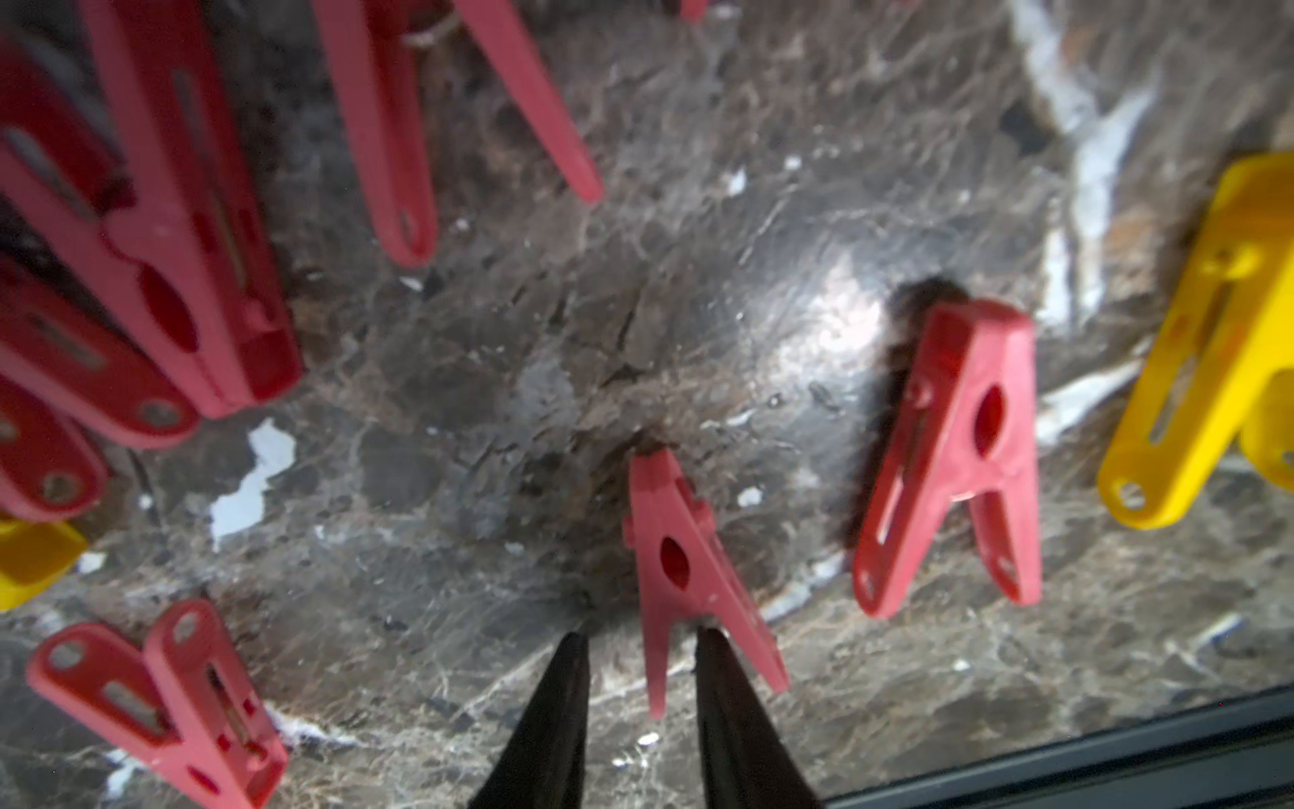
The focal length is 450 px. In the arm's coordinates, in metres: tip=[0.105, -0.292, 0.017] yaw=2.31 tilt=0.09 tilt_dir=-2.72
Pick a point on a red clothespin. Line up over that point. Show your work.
Red clothespin: at (964, 450)
Where the gripper would land: (636, 649)
Gap right in the picture: about 0.051 m
Gap up in the picture: about 0.047 m
Picture right, in the arm's axes = (cos(yaw), sin(yaw)) = (cos(2.31), sin(2.31)) = (-0.674, 0.739)
Picture up, in the arm's axes = (-sin(yaw), cos(yaw)) = (-0.739, -0.674)
Move = gap right * picture right + gap up * picture up = 0.051 * (-0.674, 0.739) + 0.047 * (-0.739, -0.674) = (-0.069, 0.006) m
Goal = tip + move = (0.105, -0.292) + (-0.069, 0.006) = (0.036, -0.286) m
Distance to move = sqrt((-0.069)^2 + 0.006^2) = 0.069 m
Lined up to begin with (within 0.02 m)? 0.069 >= 0.02, so no
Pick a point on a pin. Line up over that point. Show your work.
Pin: at (168, 703)
Where the gripper would land: (636, 649)
Gap right in the picture: about -0.095 m
Gap up in the picture: about -0.006 m
Picture right, in the arm's axes = (cos(yaw), sin(yaw)) = (cos(2.31), sin(2.31)) = (-0.674, 0.739)
Picture up, in the arm's axes = (-sin(yaw), cos(yaw)) = (-0.739, -0.674)
Move = gap right * picture right + gap up * picture up = -0.095 * (-0.674, 0.739) + (-0.006) * (-0.739, -0.674) = (0.068, -0.066) m
Goal = tip + move = (0.105, -0.292) + (0.068, -0.066) = (0.173, -0.358) m
Distance to move = sqrt(0.068^2 + (-0.066)^2) = 0.095 m
Lined up to begin with (within 0.02 m)? 0.095 >= 0.02, so no
